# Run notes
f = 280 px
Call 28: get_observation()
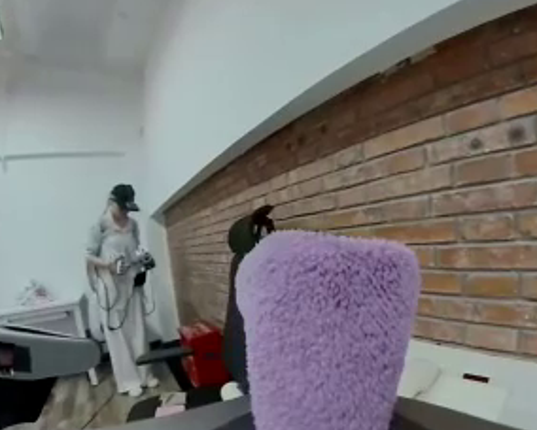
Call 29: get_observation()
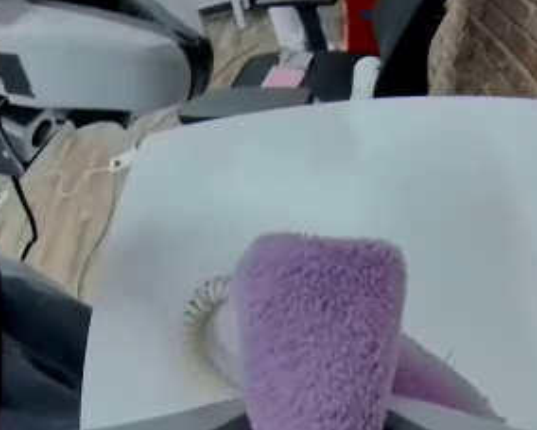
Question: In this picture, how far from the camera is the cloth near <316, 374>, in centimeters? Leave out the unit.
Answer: 5.4

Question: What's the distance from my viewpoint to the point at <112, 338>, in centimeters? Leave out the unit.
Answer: 17.8

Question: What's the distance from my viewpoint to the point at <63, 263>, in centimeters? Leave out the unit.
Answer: 137.7

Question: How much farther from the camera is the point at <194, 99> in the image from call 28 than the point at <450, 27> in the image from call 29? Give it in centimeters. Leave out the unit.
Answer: 87.0

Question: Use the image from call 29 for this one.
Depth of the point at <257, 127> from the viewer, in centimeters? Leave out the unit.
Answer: 25.3

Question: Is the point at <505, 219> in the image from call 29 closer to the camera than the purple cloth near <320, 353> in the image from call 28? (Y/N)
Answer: N

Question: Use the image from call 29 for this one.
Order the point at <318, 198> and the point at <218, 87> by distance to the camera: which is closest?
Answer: point at <318, 198>

